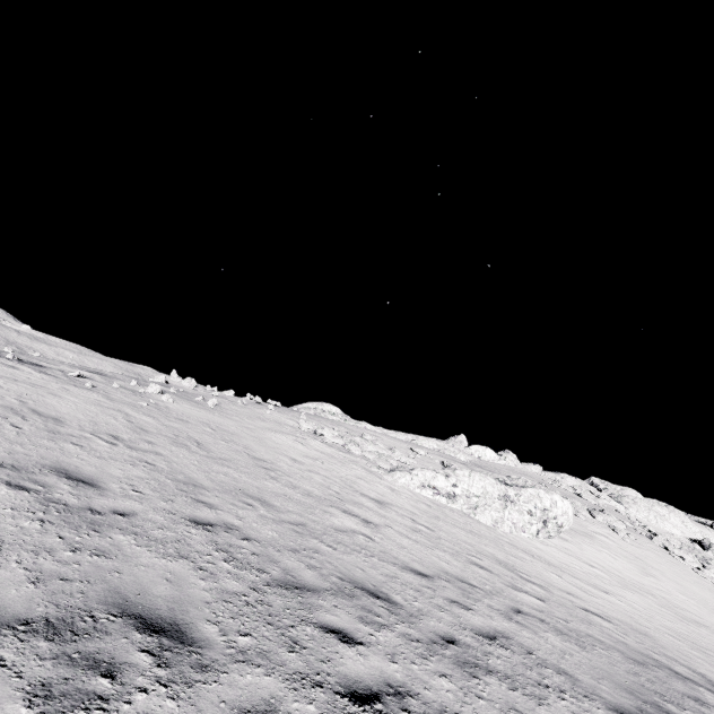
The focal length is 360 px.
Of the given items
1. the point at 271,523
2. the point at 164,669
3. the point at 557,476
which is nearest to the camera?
the point at 164,669

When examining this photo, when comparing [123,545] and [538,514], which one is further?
[538,514]

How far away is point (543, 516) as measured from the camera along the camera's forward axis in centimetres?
1988

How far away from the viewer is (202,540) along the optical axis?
19.9ft

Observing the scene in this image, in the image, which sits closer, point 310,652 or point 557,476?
point 310,652

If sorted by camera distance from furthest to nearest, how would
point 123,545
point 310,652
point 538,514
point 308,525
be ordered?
point 538,514 > point 308,525 > point 123,545 > point 310,652

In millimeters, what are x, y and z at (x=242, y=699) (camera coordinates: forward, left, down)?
(3265, 1042, 3125)

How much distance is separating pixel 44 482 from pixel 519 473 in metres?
43.1

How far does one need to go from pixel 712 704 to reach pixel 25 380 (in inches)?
824

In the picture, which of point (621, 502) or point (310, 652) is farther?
point (621, 502)

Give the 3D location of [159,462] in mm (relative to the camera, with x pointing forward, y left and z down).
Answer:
(9284, 5081, 2758)

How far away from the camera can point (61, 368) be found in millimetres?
16872

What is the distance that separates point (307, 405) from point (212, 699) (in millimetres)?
35104

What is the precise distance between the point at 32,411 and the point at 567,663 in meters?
13.5

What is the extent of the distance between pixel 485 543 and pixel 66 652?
1494 centimetres

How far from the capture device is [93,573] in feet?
13.7

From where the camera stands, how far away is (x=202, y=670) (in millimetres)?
3419

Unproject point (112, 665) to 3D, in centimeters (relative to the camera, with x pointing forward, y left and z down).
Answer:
(309, 210, 267)

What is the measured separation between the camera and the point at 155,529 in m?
5.83

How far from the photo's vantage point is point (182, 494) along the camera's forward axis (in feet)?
25.5

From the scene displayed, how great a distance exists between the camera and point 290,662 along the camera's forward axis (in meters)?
4.00

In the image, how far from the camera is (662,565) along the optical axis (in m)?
26.4

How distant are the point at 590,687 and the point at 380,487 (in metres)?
10.9
